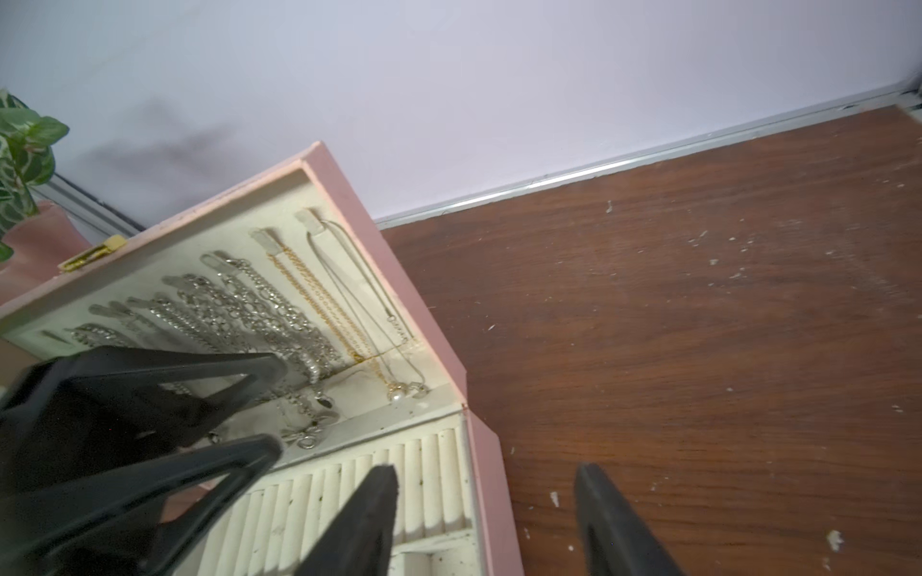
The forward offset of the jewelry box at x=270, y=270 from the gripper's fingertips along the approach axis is 10.0 cm.
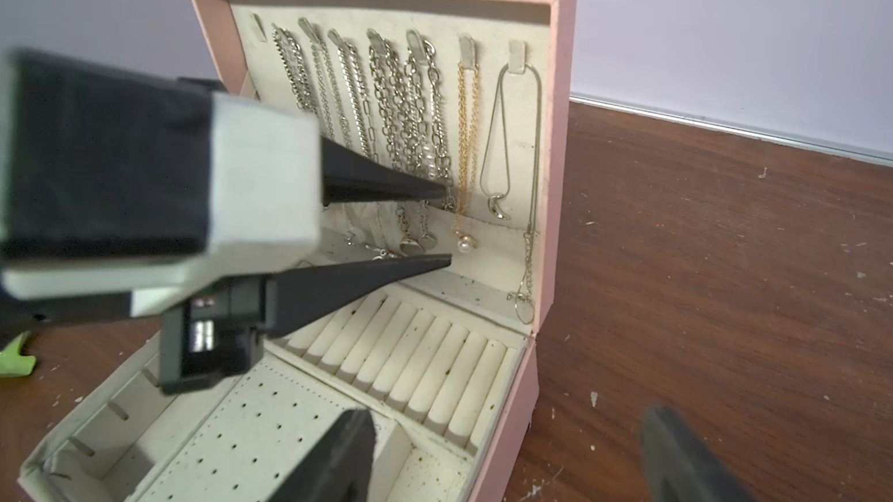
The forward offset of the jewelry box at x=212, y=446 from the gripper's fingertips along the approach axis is 7.1 cm.
